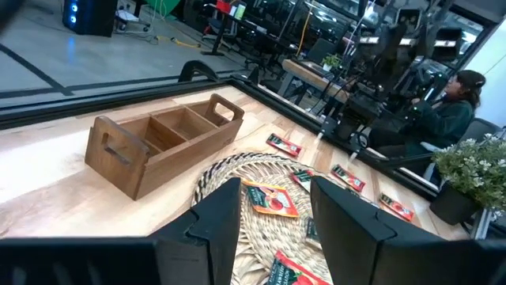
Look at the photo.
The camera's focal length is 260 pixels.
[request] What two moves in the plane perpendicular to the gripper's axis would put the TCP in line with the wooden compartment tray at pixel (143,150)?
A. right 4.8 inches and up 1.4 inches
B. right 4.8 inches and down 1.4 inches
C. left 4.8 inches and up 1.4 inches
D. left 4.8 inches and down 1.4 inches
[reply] D.
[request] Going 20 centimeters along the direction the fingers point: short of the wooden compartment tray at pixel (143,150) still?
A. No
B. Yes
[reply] A.
